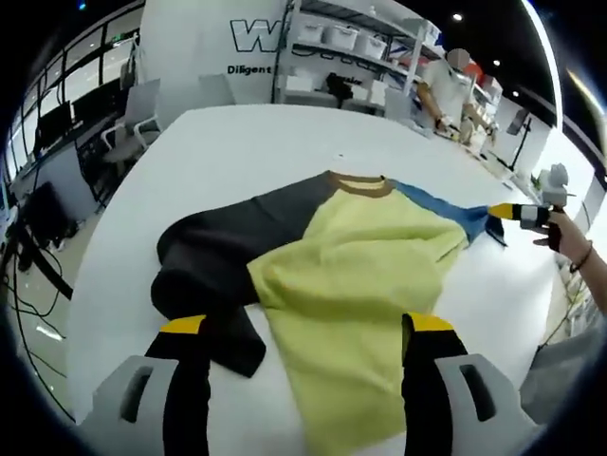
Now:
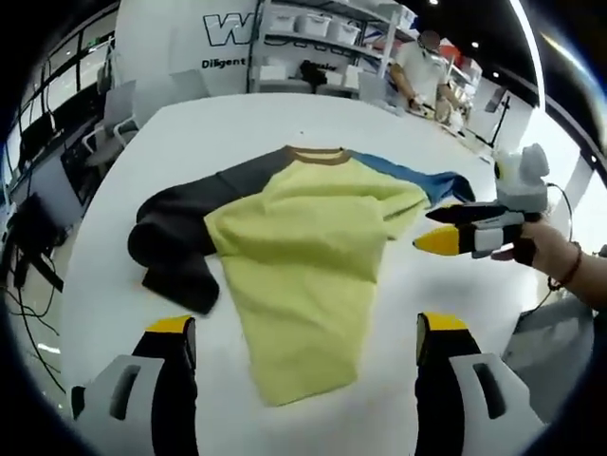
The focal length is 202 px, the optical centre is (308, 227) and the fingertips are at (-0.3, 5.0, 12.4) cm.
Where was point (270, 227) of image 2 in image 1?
[326, 278]
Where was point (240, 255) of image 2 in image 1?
[288, 308]
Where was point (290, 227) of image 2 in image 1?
[348, 279]
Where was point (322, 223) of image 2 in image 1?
[380, 273]
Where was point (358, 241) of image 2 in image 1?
[418, 296]
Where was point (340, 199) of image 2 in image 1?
[394, 242]
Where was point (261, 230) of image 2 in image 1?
[316, 282]
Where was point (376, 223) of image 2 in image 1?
[432, 276]
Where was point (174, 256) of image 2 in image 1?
[211, 310]
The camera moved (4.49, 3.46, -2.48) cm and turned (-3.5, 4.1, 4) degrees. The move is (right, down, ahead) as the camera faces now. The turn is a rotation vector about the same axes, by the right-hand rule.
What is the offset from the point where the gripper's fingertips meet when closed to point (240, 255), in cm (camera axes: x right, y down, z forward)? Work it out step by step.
In image 1: (288, 308)
Lens distortion: too large to triangulate
Depth ~ 19.2 cm
Right of the camera ~ -6.8 cm
Down from the camera ~ 2.7 cm
From the fingertips = (right, down, depth) - fingertips = (-6.8, 2.7, 19.2) - (-0.3, 5.0, 12.4) = (-6.5, -2.3, 6.8) cm
Between the fingers? no
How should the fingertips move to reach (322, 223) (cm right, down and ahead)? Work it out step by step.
In image 1: (380, 273)
Lens distortion: too large to triangulate
Depth ~ 20.5 cm
Right of the camera = (x - centre x) * depth / focal length = (322 - 308) * 20.5 / 202 = 1.4 cm
Down from the camera = (y - centre y) * depth / focal length = (223 - 227) * 20.5 / 202 = -0.4 cm
From the fingertips = (right, down, depth) - fingertips = (1.4, -0.4, 20.5) - (-0.3, 5.0, 12.4) = (1.7, -5.4, 8.1) cm
Between the fingers? no
